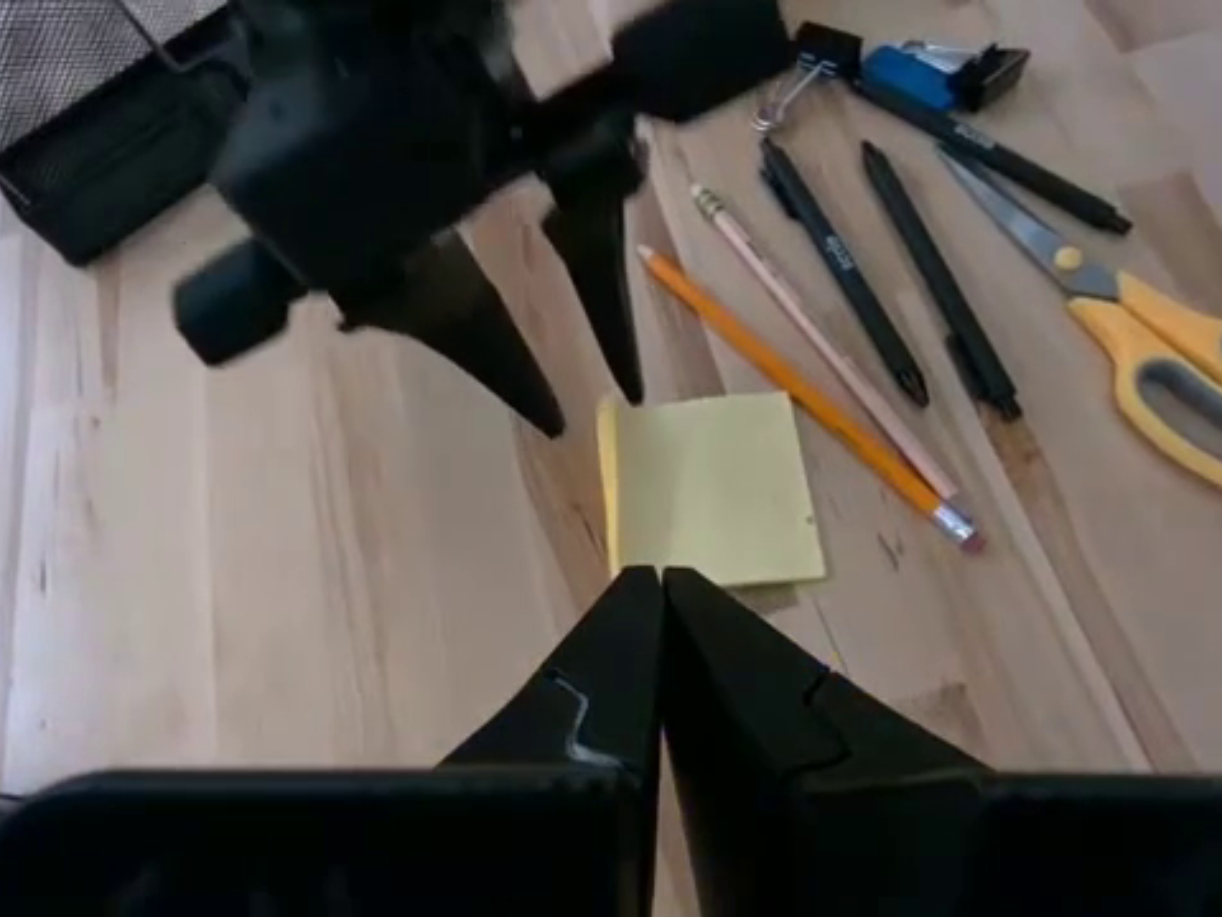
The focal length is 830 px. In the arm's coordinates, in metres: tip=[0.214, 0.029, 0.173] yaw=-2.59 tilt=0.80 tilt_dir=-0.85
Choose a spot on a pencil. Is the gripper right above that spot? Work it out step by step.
Pencil: at (879, 457)
Spot straight below the gripper: (726, 756)
Gap right in the image ~ 0.064 m
Gap up in the image ~ 0.105 m
Image right, in the arm's axes = (cos(yaw), sin(yaw)) = (cos(-2.59), sin(-2.59)) = (-0.852, -0.524)
Image up, in the arm's axes = (-sin(yaw), cos(yaw)) = (0.524, -0.852)
Move = gap right * image right + gap up * image up = 0.064 * (-0.852, -0.524) + 0.105 * (0.524, -0.852) = (0.000, -0.123) m
New position = tip + move = (0.214, 0.029) + (0.000, -0.123) = (0.214, -0.094) m
Distance to move = sqrt(0.000**2 + (-0.123)**2) = 0.123 m
Lined up (within 0.02 m)? 0.123 >= 0.02, so no
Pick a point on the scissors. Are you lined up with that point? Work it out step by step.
Scissors: at (1179, 352)
Spot straight below the gripper: (726, 756)
Gap right in the image ~ 0.179 m
Gap up in the image ~ 0.140 m
Image right, in the arm's axes = (cos(yaw), sin(yaw)) = (cos(-2.59), sin(-2.59)) = (-0.852, -0.524)
Image up, in the arm's axes = (-sin(yaw), cos(yaw)) = (0.524, -0.852)
Move = gap right * image right + gap up * image up = 0.179 * (-0.852, -0.524) + 0.140 * (0.524, -0.852) = (-0.079, -0.213) m
New position = tip + move = (0.214, 0.029) + (-0.079, -0.213) = (0.135, -0.184) m
Distance to move = sqrt((-0.079)**2 + (-0.213)**2) = 0.227 m
Lined up (within 0.02 m)? 0.227 >= 0.02, so no
